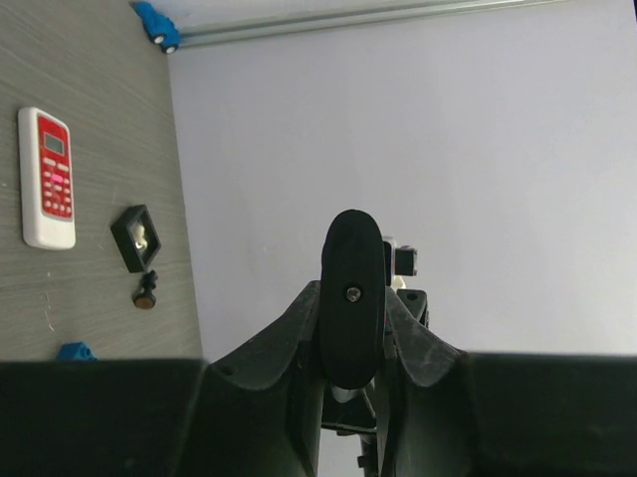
- What's the length of the vector from the point at (418, 133) to the point at (47, 274)? (Unit: mm)
- 640 mm
- What is the distance between the camera and the point at (418, 133)? (Unit: mm)
- 817 mm
- Find the real distance, not the image one, between the point at (568, 71) and the point at (552, 342). (Unit: mm)
- 535 mm
- Of the point at (346, 371) and the point at (552, 342), which has the smaller depth?
- the point at (346, 371)
- Check if the point at (364, 274) is closer to camera than the point at (47, 274).
- yes
- Find the depth of the point at (358, 269). (Unit: mm)
- 104 mm
